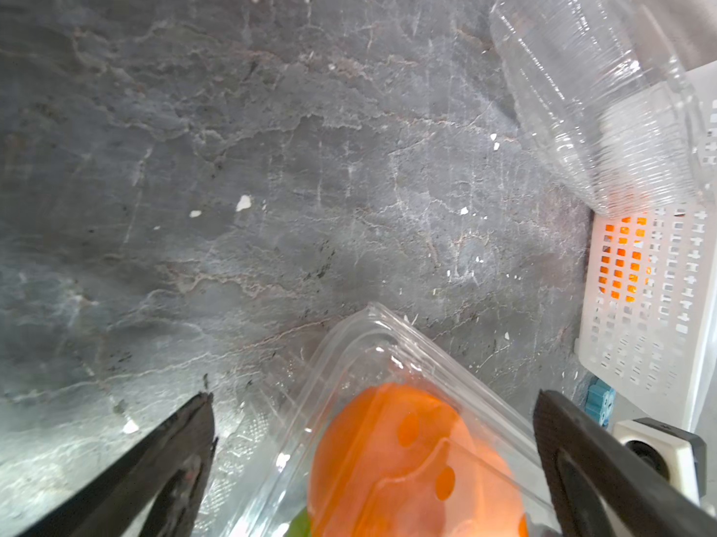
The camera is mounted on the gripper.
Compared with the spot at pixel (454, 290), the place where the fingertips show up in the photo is lower.
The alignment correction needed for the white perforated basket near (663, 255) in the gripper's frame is 26 centimeters right and 6 centimeters down.
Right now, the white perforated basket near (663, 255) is 33 centimeters from the gripper tips.
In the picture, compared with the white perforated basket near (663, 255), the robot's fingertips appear lower.
